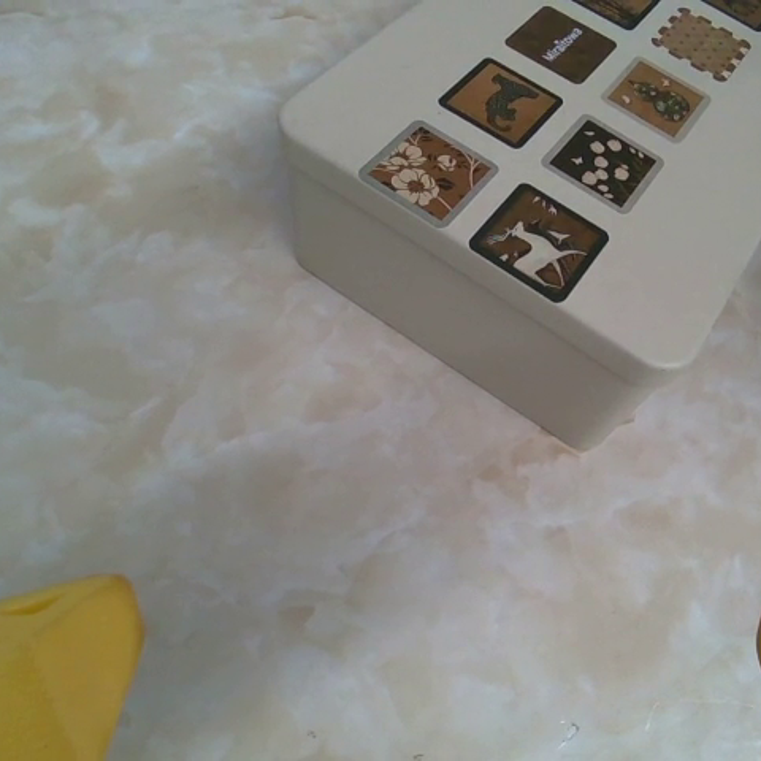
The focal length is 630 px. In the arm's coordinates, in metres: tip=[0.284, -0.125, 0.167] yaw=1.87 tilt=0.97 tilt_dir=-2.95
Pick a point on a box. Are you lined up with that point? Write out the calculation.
Box: pixel (544, 186)
Spot straight below the gripper: (382, 683)
Offset right in the image ≈ 0.044 m
Offset up in the image ≈ 0.164 m
Image right, in the arm's axes = (cos(yaw), sin(yaw)) = (cos(1.87), sin(1.87)) = (-0.295, 0.956)
Image up, in the arm's axes = (-sin(yaw), cos(yaw)) = (-0.956, -0.295)
Move = offset right · image right + offset up · image up = 0.044 · (-0.295, 0.956) + 0.164 · (-0.956, -0.295) = (-0.170, -0.006) m
New position = tip + move = (0.284, -0.125) + (-0.170, -0.006) = (0.114, -0.131) m
Distance to move = √((-0.170)² + (-0.006)²) = 0.170 m
Lined up (within 0.02 m)? 0.170 ≥ 0.02, so no
